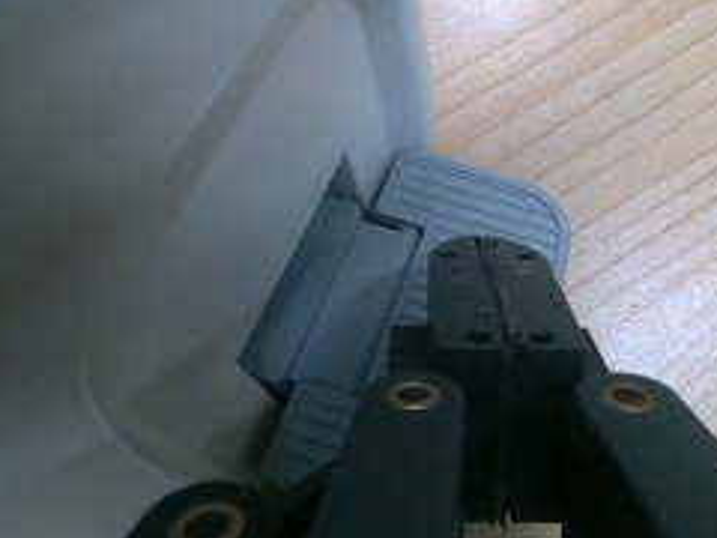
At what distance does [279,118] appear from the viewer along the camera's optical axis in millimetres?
90

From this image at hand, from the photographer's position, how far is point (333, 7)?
9.1 cm

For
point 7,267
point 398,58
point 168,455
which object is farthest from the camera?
point 398,58

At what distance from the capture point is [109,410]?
8.0 cm

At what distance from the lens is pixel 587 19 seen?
0.532 ft

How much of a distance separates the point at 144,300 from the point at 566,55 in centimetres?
12.4

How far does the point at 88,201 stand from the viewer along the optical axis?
64 mm

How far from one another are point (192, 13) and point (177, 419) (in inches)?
1.91

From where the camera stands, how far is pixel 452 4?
17.4 centimetres

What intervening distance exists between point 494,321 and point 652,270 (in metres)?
0.064

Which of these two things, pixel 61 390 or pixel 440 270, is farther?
pixel 440 270

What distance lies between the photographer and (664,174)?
0.137 metres

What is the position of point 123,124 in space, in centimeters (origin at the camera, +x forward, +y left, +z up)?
(6.3, 2.2, 1.4)

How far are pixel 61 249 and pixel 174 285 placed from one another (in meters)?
0.021

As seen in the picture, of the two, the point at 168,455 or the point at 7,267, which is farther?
the point at 168,455

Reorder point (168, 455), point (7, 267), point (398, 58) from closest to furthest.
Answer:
point (7, 267), point (168, 455), point (398, 58)

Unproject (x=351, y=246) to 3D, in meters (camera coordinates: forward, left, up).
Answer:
(0.125, 0.001, 0.004)

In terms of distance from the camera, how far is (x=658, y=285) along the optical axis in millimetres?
126

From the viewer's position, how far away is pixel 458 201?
0.128m

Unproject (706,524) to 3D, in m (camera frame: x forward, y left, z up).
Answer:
(0.050, -0.028, -0.021)

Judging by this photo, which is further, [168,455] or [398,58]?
[398,58]
